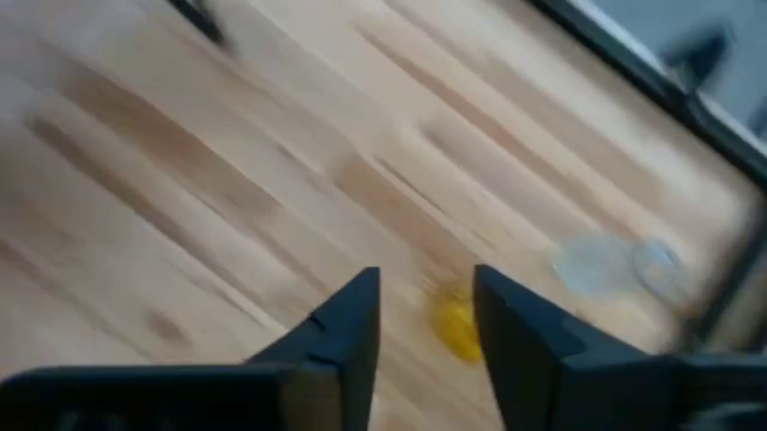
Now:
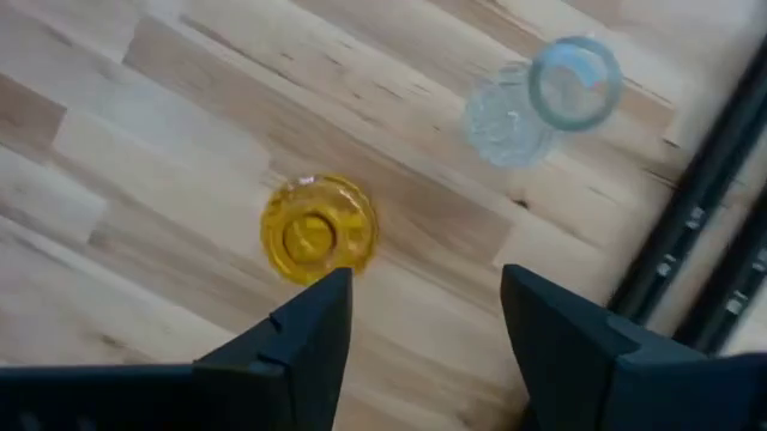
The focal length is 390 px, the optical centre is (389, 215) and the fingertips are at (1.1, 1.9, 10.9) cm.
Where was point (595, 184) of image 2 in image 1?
[632, 312]
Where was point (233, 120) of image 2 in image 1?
[399, 233]
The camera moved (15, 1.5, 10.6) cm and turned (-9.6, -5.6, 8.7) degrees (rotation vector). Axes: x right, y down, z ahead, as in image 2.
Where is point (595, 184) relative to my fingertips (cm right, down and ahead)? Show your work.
Match in image 1: (632, 312)
Lens distortion: small
Without the rotation = (632, 312) rotated by (9.6, 5.6, -8.7) degrees = (691, 207)
Shift in x = 691 - 595 = 96 px
Pixels from centre = 691 - 389 = 302 px
Depth = (focal length * move right - pixels from centre * move ahead) / shift = (390 * 15 - 302 * 10.6) / 96 = (5850 - 3201.2) / 96 = 2648.8 / 96 = 27.6 cm
Right of the camera = (x - centre x) * depth / focal length = (595 - 389) * 27.6 / 390 = 14.6 cm
Down from the camera = (y - centre y) * depth / focal length = (184 - 215) * 27.6 / 390 = -2.2 cm
Offset = (right, down, depth) - fingertips = (14.6, -2.2, 27.6) - (1.1, 1.9, 10.9) = (13.5, -4.1, 16.7) cm
Between the fingers? no
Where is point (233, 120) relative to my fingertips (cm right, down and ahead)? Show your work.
Match in image 1: (399, 233)
Lens distortion: small
Without the rotation = (399, 233) rotated by (9.6, 5.6, -8.7) degrees = (435, 163)
Shift in x = 435 - 233 = 202 px
Pixels from centre = 435 - 389 = 46 px
Depth = (focal length * move right - pixels from centre * move ahead) / shift = (390 * 15 - 46 * 10.6) / 202 = (5850 - 487.6) / 202 = 5362.4 / 202 = 26.5 cm
Right of the camera = (x - centre x) * depth / focal length = (233 - 389) * 26.5 / 390 = -10.6 cm
Down from the camera = (y - centre y) * depth / focal length = (120 - 215) * 26.5 / 390 = -6.5 cm
Offset = (right, down, depth) - fingertips = (-10.6, -6.5, 26.5) - (1.1, 1.9, 10.9) = (-11.7, -8.4, 15.6) cm
Between the fingers? no
